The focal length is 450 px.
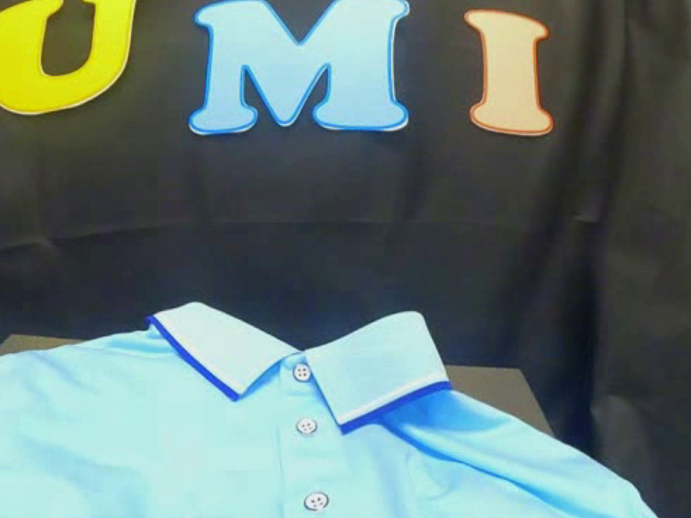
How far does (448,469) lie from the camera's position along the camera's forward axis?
0.144 meters

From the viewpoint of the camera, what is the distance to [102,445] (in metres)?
0.151

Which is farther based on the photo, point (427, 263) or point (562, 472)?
point (427, 263)

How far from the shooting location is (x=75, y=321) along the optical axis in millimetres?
742

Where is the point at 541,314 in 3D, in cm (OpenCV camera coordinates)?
(39.5, 11.4, 85.3)

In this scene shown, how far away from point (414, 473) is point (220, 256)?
0.676m

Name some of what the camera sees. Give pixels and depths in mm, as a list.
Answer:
- collar (303, 358): 199 mm
- shirt (282, 501): 128 mm

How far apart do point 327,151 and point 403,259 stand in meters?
0.252

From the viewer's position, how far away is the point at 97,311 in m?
0.750

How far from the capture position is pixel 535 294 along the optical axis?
844 mm

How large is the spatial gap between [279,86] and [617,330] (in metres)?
0.765

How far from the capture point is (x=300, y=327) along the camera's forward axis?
819 millimetres

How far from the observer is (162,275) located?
29.88 inches

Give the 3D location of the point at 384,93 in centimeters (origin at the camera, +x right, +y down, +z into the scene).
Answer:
(6.2, -31.9, 70.3)

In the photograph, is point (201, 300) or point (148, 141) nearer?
point (148, 141)

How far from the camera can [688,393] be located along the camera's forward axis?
0.570 metres

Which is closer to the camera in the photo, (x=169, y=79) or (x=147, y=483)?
(x=147, y=483)

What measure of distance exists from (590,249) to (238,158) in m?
0.667
